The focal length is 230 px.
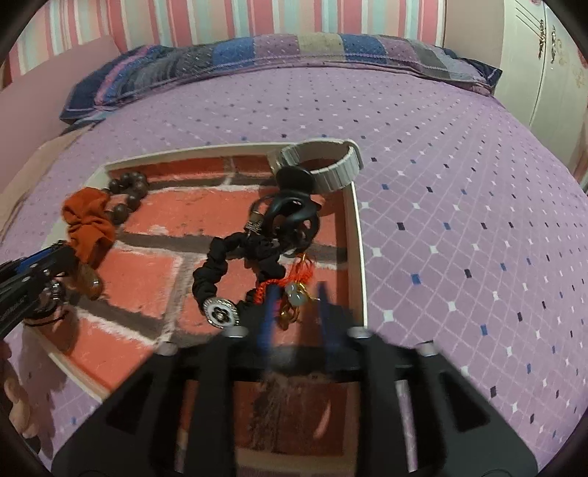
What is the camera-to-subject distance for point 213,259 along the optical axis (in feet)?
0.474

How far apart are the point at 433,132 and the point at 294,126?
0.751 feet

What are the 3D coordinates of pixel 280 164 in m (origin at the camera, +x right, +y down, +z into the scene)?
(-0.010, -0.054, 0.172)

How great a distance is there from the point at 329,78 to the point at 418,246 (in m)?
0.557

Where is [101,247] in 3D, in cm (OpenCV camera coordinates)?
(-18.1, 1.3, 15.7)

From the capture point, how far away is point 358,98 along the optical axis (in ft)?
1.253

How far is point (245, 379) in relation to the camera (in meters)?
0.061

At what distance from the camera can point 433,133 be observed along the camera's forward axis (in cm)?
29.2

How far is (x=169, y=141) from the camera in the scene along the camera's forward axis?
0.307 metres

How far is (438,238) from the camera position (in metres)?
0.166

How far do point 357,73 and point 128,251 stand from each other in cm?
73.5

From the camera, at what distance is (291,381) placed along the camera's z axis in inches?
4.25

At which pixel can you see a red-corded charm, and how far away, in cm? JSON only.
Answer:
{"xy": [294, 294], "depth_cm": 11.6}

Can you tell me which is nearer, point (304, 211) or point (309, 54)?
point (304, 211)

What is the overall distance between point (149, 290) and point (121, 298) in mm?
31

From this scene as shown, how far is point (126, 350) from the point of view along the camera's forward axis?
0.114 m

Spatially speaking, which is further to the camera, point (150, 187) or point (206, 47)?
point (206, 47)

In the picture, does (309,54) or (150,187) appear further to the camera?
(309,54)
